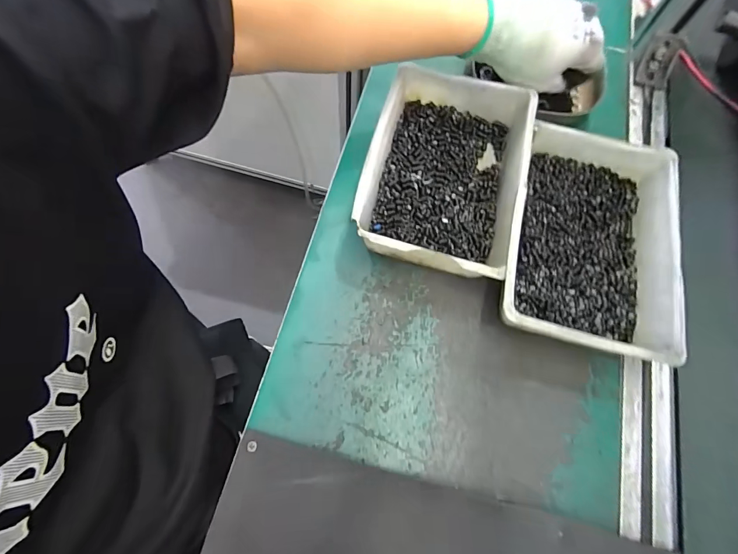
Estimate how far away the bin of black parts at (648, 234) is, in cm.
33.9
